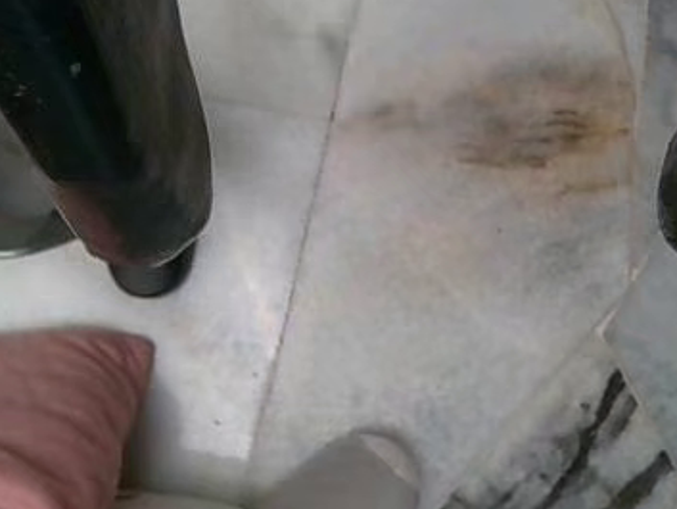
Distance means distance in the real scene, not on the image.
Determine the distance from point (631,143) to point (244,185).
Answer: 32.6 centimeters.
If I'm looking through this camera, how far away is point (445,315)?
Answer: 61.5 centimeters.
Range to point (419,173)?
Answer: 62.1 centimeters.
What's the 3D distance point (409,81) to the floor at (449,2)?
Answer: 7.7 centimeters.
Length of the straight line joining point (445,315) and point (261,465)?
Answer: 18.9 centimeters.
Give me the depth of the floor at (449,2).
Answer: 63.0 centimeters.
